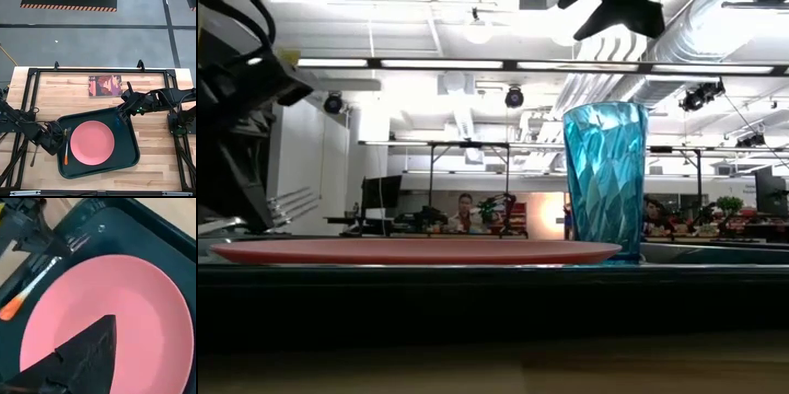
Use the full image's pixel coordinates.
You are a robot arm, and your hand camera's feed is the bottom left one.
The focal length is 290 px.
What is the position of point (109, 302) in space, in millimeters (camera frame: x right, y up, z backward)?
(18, -8, -406)

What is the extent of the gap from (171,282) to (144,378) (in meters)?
0.124

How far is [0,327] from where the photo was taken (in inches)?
19.65

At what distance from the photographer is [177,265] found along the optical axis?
38.4cm

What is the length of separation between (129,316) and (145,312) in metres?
0.023

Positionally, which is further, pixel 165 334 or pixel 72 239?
pixel 72 239

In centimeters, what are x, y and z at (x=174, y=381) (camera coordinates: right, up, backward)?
(9.0, -10.0, -33.3)

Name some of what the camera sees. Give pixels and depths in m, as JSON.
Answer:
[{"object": "orange handle", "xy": [15, 303], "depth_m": 0.485}]

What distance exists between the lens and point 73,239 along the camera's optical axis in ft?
1.597

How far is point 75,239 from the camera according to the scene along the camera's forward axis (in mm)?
485

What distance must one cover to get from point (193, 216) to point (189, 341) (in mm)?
184

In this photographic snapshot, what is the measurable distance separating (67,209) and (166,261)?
223 mm

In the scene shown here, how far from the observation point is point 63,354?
75 mm

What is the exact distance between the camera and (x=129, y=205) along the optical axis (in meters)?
0.438

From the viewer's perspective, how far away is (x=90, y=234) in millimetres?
473

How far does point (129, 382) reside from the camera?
0.361 m

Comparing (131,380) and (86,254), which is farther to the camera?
(86,254)

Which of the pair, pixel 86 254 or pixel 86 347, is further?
pixel 86 254
